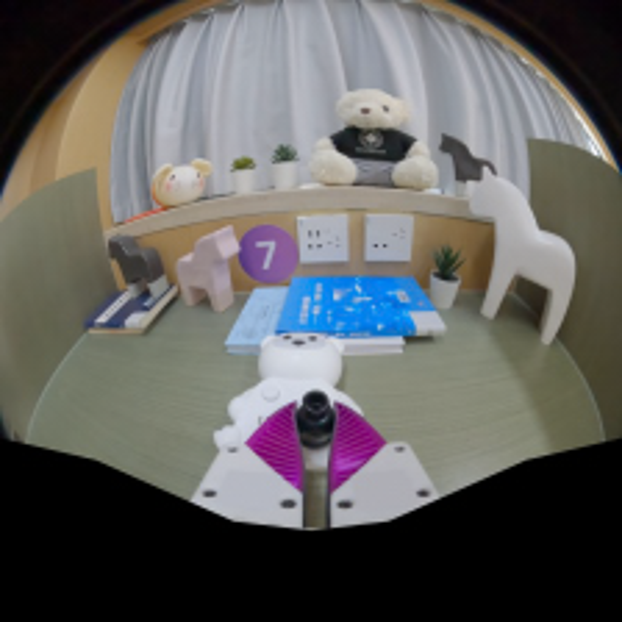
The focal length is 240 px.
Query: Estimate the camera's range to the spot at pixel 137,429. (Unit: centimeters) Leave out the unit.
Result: 20.3
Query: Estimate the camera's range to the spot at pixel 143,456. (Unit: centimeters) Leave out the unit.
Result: 17.3
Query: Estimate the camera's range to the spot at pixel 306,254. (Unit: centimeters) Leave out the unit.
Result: 43.0
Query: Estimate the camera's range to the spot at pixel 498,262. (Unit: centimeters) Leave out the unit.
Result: 31.2
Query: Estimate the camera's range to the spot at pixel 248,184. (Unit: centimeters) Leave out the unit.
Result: 49.4
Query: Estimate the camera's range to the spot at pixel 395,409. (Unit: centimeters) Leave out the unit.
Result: 23.4
